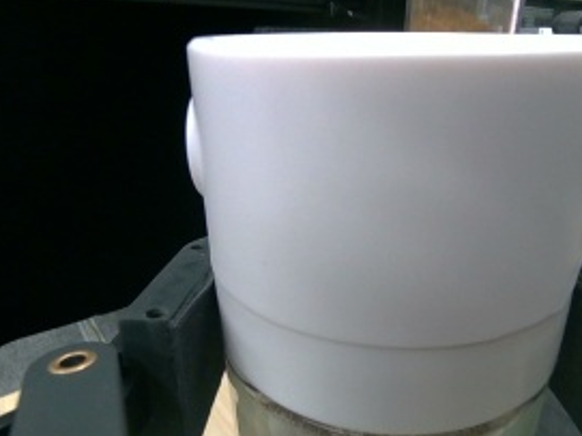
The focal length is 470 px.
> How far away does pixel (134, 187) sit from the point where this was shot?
130.3 cm.
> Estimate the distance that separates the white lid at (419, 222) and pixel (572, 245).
2.5 cm.
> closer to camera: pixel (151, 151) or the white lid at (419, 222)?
The white lid at (419, 222).
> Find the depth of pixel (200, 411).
8.0 cm.
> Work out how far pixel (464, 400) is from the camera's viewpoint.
6.1 cm.
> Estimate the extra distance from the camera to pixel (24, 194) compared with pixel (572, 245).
112.0 cm.
